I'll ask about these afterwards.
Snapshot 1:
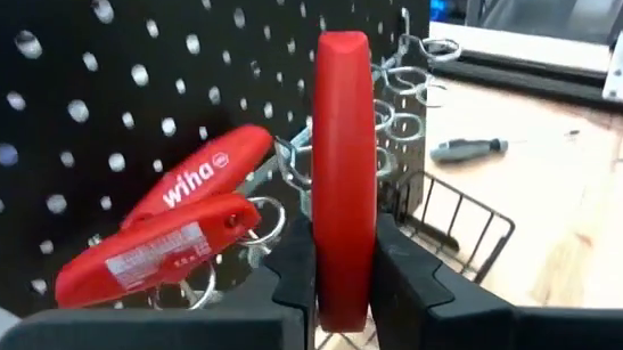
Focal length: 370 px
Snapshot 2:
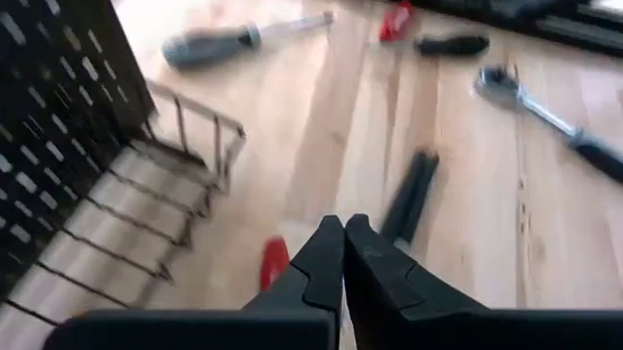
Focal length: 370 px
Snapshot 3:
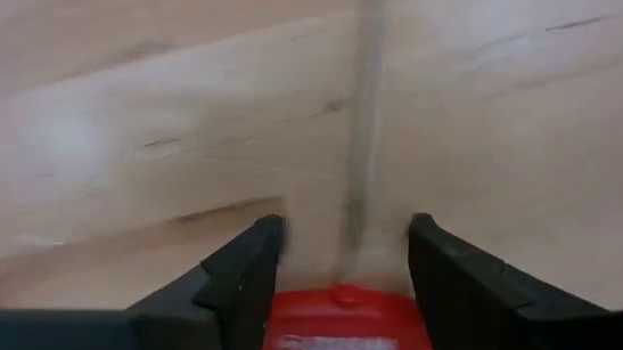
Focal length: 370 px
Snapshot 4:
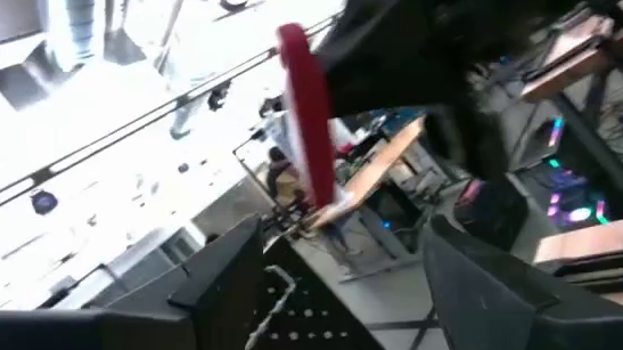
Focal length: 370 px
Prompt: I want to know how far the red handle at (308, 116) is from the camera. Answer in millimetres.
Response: 146 mm

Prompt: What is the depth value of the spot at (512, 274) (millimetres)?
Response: 71 mm

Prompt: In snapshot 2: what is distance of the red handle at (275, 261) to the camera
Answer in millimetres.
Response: 299 mm

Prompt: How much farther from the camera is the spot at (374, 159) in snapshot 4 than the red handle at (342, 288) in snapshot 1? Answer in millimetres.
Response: 3796 mm

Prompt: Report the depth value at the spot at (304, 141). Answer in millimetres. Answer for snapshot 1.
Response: 214 mm

